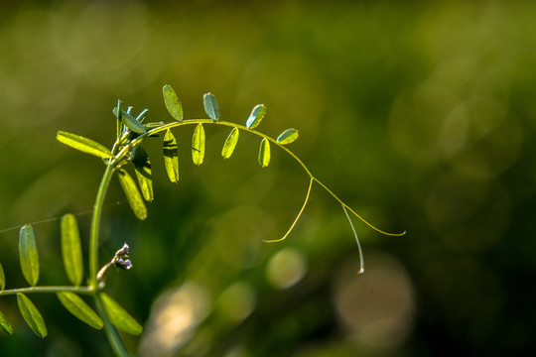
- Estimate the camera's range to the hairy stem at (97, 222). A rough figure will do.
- I'd estimate 17cm.
